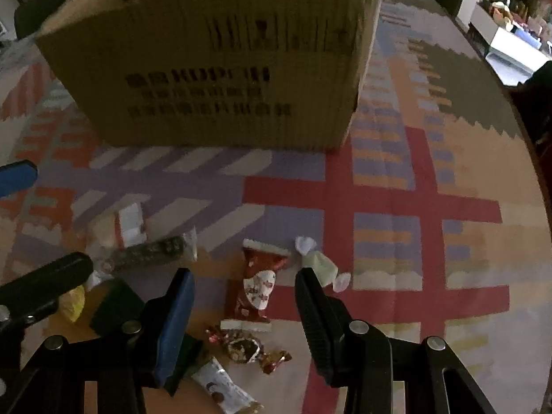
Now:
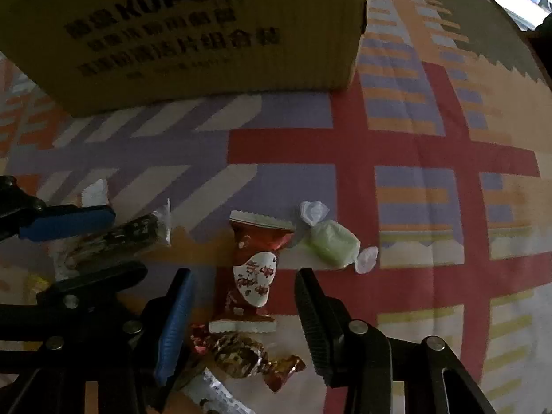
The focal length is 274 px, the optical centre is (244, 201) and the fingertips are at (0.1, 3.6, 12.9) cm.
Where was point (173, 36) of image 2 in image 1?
[211, 100]
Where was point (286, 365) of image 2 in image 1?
[277, 357]
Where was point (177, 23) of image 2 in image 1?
[217, 91]
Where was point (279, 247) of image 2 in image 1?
[278, 268]
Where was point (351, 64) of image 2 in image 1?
[343, 133]
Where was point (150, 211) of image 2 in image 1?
[179, 233]
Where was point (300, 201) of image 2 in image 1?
[295, 236]
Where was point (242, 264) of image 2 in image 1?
[250, 278]
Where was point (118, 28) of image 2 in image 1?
[169, 86]
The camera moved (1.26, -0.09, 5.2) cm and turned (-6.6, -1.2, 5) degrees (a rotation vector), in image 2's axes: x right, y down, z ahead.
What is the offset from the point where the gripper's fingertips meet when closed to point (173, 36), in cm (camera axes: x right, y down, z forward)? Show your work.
Match in image 1: (211, 100)
Lens distortion: too large to triangulate
Depth ≈ 12.7 cm
Right of the camera ≈ -3.9 cm
Down from the camera ≈ -9.1 cm
Offset = (right, down, depth) - fingertips = (-3.9, -9.1, 12.7) - (0.1, 3.6, 12.9) = (-4.0, -12.7, -0.2) cm
Between the fingers? no
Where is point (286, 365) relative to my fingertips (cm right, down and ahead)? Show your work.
Match in image 1: (277, 357)
Lens distortion: large, but it has little effect on this depth
Without the rotation = (277, 357) rotated by (6.6, 1.2, -5) degrees = (292, 315)
Parallax in y = 315 - 365 = -50 px
Pixels from centre = 315 - 201 = 114 px
Depth = (focal length × move down - pixels from centre × move ahead) / parallax = (274 × (-0.09) - 114 × 5.2) / (-50) = (-24.66 - 592.8) / (-50) = -617.46 / (-50) = 12.3 cm
Right of the camera ≈ 2.2 cm
Down from the camera ≈ 8.5 cm
Offset = (right, down, depth) - fingertips = (2.2, 8.5, 12.3) - (0.1, 3.6, 12.9) = (2.1, 4.9, -0.6) cm
Between the fingers? no
